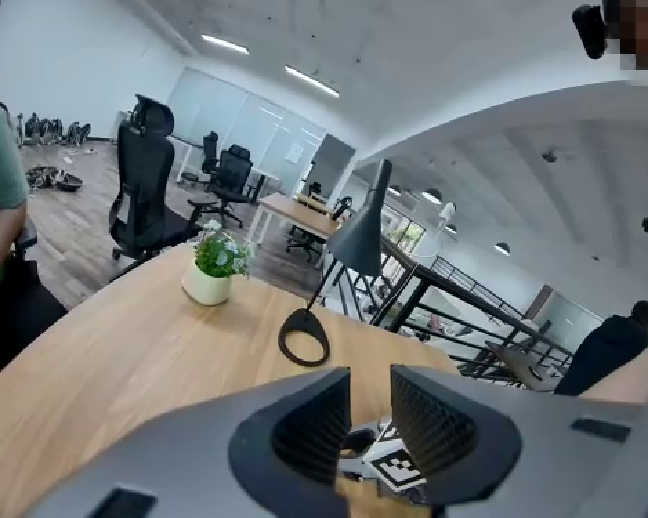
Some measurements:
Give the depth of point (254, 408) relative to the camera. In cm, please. The camera is 6.9cm from point (254, 408).
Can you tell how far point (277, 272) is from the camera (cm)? I'd say 247.3cm.
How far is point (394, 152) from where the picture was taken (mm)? 2905mm from the camera.
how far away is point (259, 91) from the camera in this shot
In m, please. 4.203m.
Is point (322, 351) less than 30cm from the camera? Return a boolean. False
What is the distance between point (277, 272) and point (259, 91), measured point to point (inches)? Somewhere around 179.4in.
